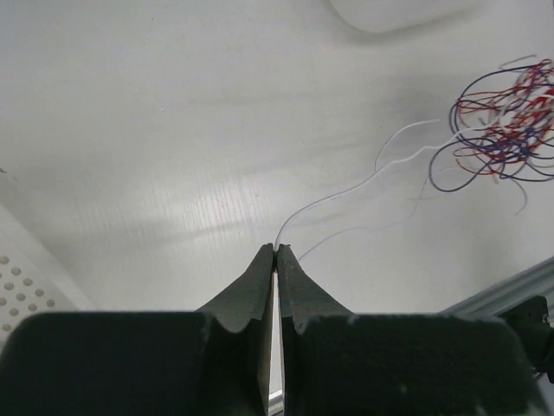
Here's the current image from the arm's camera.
Depth reading at pixel (409, 150)? Answer in a sentence.

The distance between the camera and pixel (409, 150) comes out to 0.440 meters.

Depth reading at pixel (149, 126)? Answer in a sentence.

The distance between the camera and pixel (149, 126) comes out to 0.309 meters.

Depth reading at pixel (102, 246)? Answer in a sentence.

The distance between the camera and pixel (102, 246) comes out to 0.294 meters.

Depth reading at pixel (74, 354)? Answer in a sentence.

The distance between the camera and pixel (74, 354) comes out to 0.031 meters.

Depth reading at pixel (474, 219)? Answer in a sentence.

The distance between the camera and pixel (474, 219) comes out to 0.493 meters.

Depth reading at pixel (255, 103)? Answer in a sentence.

The distance between the camera and pixel (255, 103) comes out to 0.351 meters.

depth from camera for pixel (115, 146)
Answer in a sentence.

The z-distance from the camera to pixel (115, 146) is 0.297 meters.

